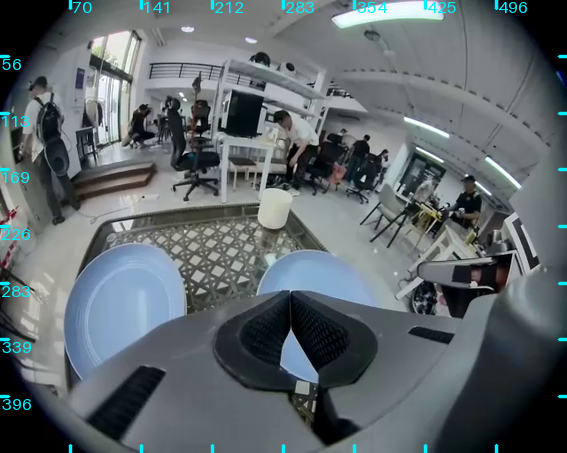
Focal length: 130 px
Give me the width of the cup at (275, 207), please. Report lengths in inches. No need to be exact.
3
